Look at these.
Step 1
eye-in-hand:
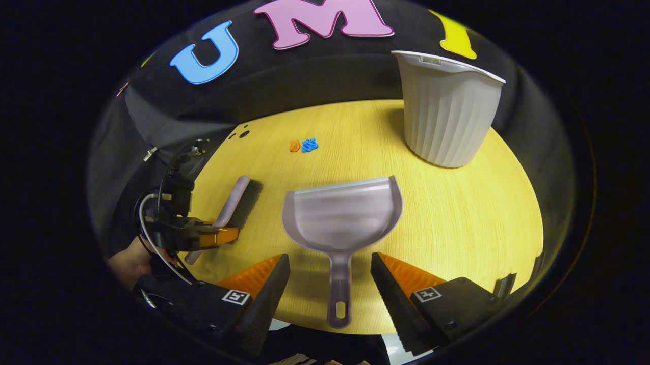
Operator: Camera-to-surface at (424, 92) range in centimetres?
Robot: 18.4 centimetres.
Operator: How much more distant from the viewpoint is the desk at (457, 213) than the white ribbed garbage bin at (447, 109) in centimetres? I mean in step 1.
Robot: 3.4 centimetres.
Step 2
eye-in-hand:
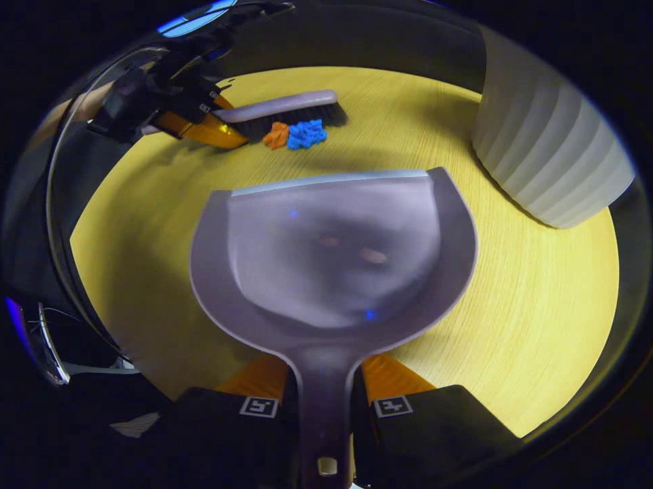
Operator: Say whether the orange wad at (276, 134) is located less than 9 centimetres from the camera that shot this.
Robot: No.
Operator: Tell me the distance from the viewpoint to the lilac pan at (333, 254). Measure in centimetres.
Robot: 16.7 centimetres.
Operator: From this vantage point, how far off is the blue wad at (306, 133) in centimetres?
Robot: 22.2 centimetres.
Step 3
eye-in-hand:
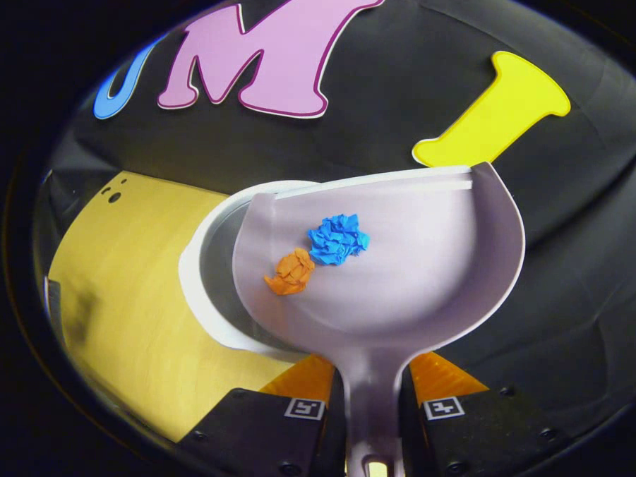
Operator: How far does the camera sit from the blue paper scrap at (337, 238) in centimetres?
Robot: 17.0 centimetres.
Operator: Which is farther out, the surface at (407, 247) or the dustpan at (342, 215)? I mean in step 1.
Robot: The dustpan at (342, 215).
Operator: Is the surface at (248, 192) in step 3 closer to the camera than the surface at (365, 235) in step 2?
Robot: No.
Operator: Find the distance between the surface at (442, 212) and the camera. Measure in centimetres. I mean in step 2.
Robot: 15.7 centimetres.
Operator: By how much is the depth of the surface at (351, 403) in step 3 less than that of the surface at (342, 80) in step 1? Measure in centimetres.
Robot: 38.4 centimetres.
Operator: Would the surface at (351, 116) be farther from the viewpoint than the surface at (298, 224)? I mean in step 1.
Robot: Yes.
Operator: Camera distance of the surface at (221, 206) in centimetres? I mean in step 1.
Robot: 37.1 centimetres.
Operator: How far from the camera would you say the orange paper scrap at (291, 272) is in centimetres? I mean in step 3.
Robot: 17.7 centimetres.
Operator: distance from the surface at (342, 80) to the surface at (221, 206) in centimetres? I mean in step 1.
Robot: 58.8 centimetres.
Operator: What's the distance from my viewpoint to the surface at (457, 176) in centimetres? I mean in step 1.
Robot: 25.6 centimetres.
